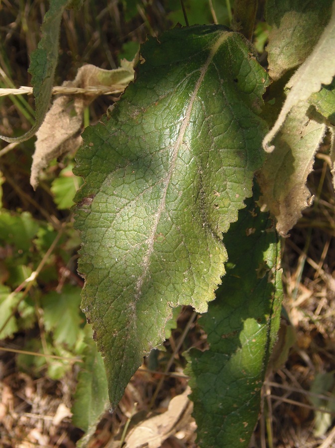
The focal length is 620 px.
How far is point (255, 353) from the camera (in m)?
0.239
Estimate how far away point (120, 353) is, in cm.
20.0
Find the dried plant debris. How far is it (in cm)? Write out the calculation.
Pixel: (73, 113)
Edges: (30, 182), (123, 59)
Span in the image = √((123 - 30)² + (182 - 59)²) = 154 px
Actual span ≈ 6.3 cm
Distance from the camera = focal length · actual span / span in the image = 620 · 6.3 / 154 = 25.4 cm
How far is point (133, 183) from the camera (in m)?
0.207
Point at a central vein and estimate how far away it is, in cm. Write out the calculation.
Pixel: (172, 166)
Edges: (135, 299), (222, 34)
Span in the image = √((222 - 135)² + (299 - 34)²) = 279 px
Actual span ≈ 9.2 cm
Distance from the camera = focal length · actual span / span in the image = 620 · 9.2 / 279 = 20.4 cm
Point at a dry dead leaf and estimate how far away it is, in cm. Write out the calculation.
Pixel: (290, 168)
Edges: (278, 231), (304, 103)
Span in the image = √((304 - 278)² + (231 - 103)²) = 131 px
Actual span ≈ 4.6 cm
Distance from the camera = focal length · actual span / span in the image = 620 · 4.6 / 131 = 21.8 cm
